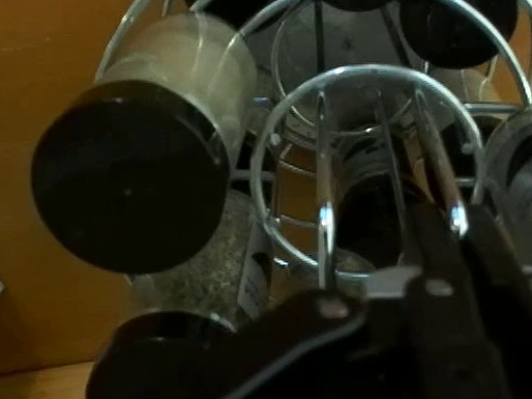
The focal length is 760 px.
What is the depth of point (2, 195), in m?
0.412
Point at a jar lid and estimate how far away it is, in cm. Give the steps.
Position in the image: (128, 169)
Endpoints: (66, 247), (201, 112)
Size in pixels = sqrt((201 - 66)^2 + (247 - 112)^2) = 191 px
True size ≈ 4.8 cm
Depth = focal length * true size / size in pixels = 760 * 4.8 / 191 = 19.1 cm
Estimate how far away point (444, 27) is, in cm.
24.7
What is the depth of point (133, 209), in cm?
18.7
